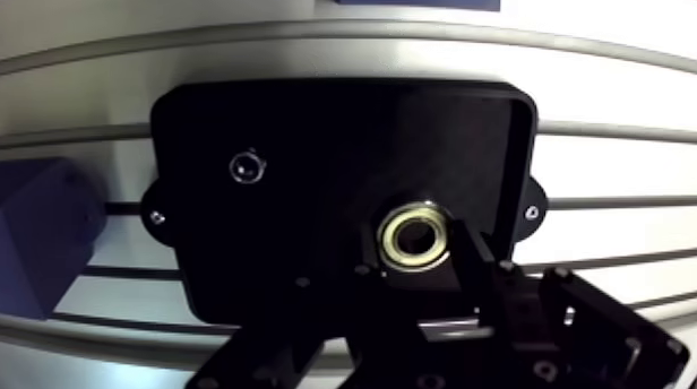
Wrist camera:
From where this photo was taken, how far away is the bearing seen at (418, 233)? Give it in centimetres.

I'd say 18.1 cm.

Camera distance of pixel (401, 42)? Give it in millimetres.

Looks like 209 mm.

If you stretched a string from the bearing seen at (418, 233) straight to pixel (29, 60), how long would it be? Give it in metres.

Estimated: 0.245 m.

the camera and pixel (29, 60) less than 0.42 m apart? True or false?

true

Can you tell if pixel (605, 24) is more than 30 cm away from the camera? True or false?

false

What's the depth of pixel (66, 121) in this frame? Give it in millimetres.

Roughly 219 mm from the viewpoint.

